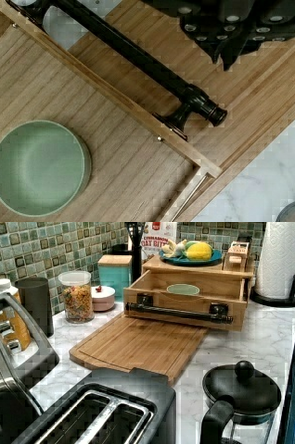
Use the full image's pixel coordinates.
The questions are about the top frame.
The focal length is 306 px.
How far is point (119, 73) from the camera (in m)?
0.44
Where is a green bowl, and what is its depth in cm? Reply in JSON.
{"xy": [38, 166], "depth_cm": 41.0}
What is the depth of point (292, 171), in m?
0.43
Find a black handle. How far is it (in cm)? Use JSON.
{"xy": [145, 60], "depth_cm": 37.3}
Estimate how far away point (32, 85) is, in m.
0.43
